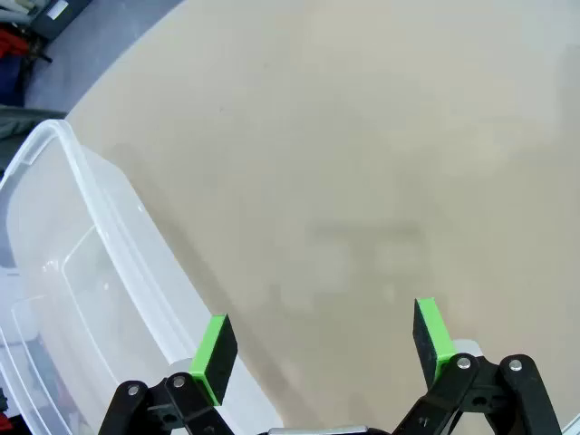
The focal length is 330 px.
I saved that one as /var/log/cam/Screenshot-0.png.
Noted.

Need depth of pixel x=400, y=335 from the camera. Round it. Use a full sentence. The distance from the camera to pixel x=400, y=335 is 23 cm.
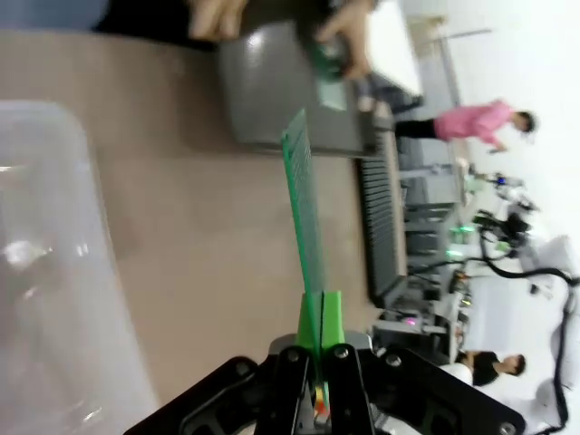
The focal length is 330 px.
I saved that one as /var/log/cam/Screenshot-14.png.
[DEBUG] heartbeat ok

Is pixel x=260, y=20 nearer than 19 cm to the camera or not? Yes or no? No
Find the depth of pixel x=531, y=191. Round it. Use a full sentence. In this image, the depth of pixel x=531, y=191 is roughly 321 cm.
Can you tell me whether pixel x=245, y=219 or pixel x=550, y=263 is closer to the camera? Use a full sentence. From the camera's viewpoint, the closer of pixel x=245, y=219 and pixel x=550, y=263 is pixel x=245, y=219.
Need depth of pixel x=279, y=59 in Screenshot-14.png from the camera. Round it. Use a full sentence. Pixel x=279, y=59 in Screenshot-14.png appears at a camera distance of 43 cm.
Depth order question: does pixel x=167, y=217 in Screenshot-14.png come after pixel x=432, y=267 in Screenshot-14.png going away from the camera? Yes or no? No
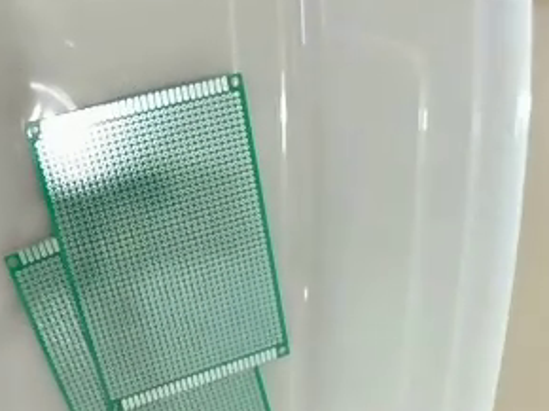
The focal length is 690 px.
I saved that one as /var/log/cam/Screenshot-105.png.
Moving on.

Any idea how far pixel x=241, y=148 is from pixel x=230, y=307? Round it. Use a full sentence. The distance of pixel x=241, y=148 from pixel x=230, y=307 is about 7 cm.
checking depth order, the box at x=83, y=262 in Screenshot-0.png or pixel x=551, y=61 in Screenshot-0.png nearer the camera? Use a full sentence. Between the box at x=83, y=262 in Screenshot-0.png and pixel x=551, y=61 in Screenshot-0.png, the one that comes first in depth is pixel x=551, y=61 in Screenshot-0.png.
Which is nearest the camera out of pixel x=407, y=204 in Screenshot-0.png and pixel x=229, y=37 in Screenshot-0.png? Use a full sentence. Of pixel x=407, y=204 in Screenshot-0.png and pixel x=229, y=37 in Screenshot-0.png, the camera is closer to pixel x=407, y=204 in Screenshot-0.png.
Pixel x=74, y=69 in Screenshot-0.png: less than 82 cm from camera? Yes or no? No
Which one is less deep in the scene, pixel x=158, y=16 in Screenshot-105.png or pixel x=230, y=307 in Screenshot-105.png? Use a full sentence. Of pixel x=158, y=16 in Screenshot-105.png and pixel x=230, y=307 in Screenshot-105.png, the lower depth value goes to pixel x=158, y=16 in Screenshot-105.png.
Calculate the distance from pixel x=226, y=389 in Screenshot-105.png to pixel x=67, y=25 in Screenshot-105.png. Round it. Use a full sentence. The distance separating pixel x=226, y=389 in Screenshot-105.png and pixel x=67, y=25 in Screenshot-105.png is roughly 16 cm.
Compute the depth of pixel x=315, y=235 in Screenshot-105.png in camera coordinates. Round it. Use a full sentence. Pixel x=315, y=235 in Screenshot-105.png is at a depth of 28 cm.
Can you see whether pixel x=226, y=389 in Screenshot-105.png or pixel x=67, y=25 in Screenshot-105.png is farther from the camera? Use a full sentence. Of pixel x=226, y=389 in Screenshot-105.png and pixel x=67, y=25 in Screenshot-105.png, the more remote from the camera is pixel x=226, y=389 in Screenshot-105.png.
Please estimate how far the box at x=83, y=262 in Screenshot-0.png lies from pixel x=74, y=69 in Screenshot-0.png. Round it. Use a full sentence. A straight line from the box at x=83, y=262 in Screenshot-0.png to pixel x=74, y=69 in Screenshot-0.png would be 203 cm long.
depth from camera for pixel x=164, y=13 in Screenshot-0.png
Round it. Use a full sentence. Relative to the camera, pixel x=164, y=13 in Screenshot-0.png sits at a depth of 149 cm.
